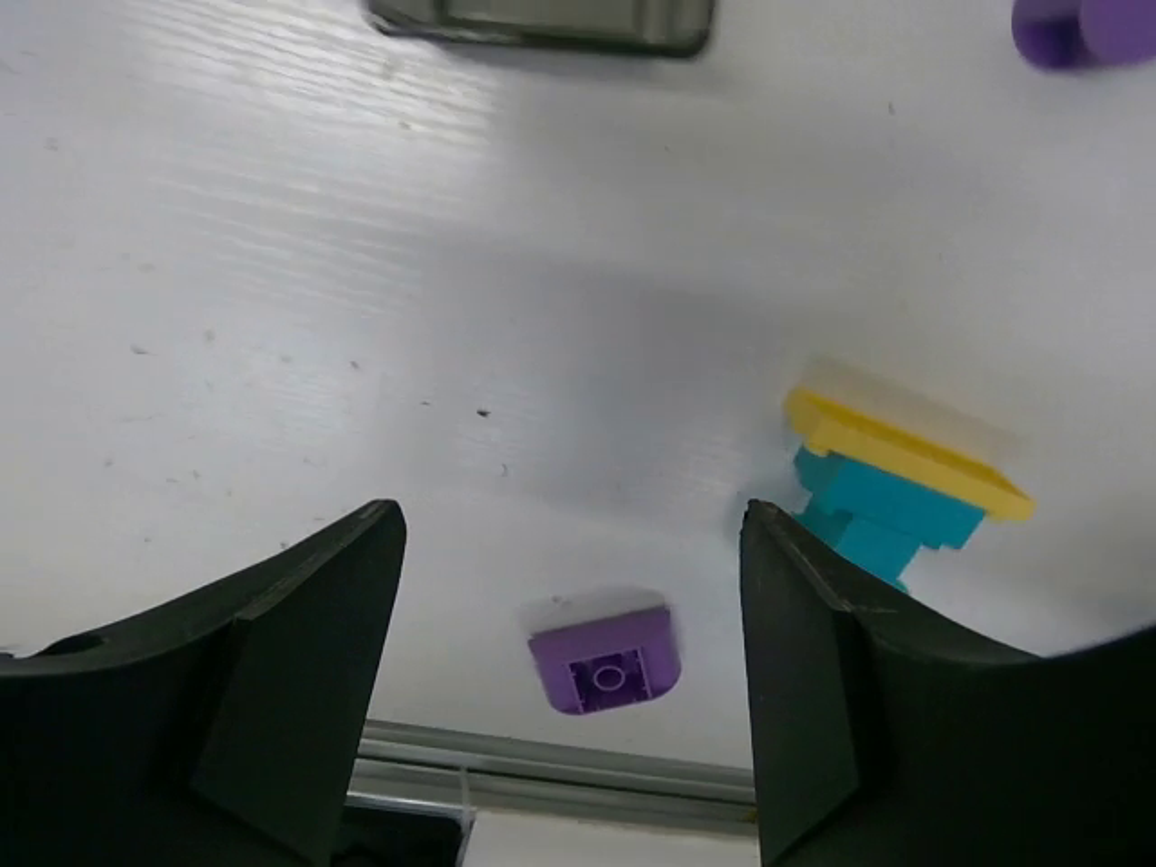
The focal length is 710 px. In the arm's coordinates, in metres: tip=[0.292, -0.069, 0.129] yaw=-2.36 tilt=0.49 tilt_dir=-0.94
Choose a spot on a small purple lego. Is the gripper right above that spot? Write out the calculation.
Small purple lego: pixel (607, 663)
Going straight down, the gripper lands at: (538, 358)
Gap right in the picture ≈ 0.027 m
Gap up in the picture ≈ -0.128 m
Picture right, in the arm's axes = (cos(yaw), sin(yaw)) = (cos(-2.36), sin(-2.36)) = (-0.710, -0.704)
Picture up, in the arm's axes = (-sin(yaw), cos(yaw)) = (0.704, -0.710)
Move = gap right × picture right + gap up × picture up = 0.027 × (-0.710, -0.704) + (-0.128) × (0.704, -0.710) = (-0.109, 0.072) m
Goal = tip + move = (0.292, -0.069) + (-0.109, 0.072) = (0.183, 0.003) m
Length of the move = √((-0.109)² + 0.072²) = 0.131 m
Lined up (within 0.02 m)? 0.131 ≥ 0.02, so no
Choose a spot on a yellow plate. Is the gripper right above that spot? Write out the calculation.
Yellow plate: pixel (828, 425)
Going straight down, the gripper lands at: (538, 358)
Gap right in the picture ≈ 0.101 m
Gap up in the picture ≈ -0.017 m
Picture right, in the arm's axes = (cos(yaw), sin(yaw)) = (cos(-2.36), sin(-2.36)) = (-0.710, -0.704)
Picture up, in the arm's axes = (-sin(yaw), cos(yaw)) = (0.704, -0.710)
Move = gap right × picture right + gap up × picture up = 0.101 × (-0.710, -0.704) + (-0.017) × (0.704, -0.710) = (-0.084, -0.059) m
Goal = tip + move = (0.292, -0.069) + (-0.084, -0.059) = (0.208, -0.128) m
Length of the move = √((-0.084)² + (-0.059)²) = 0.103 m
Lined up (within 0.02 m)? 0.103 ≥ 0.02, so no
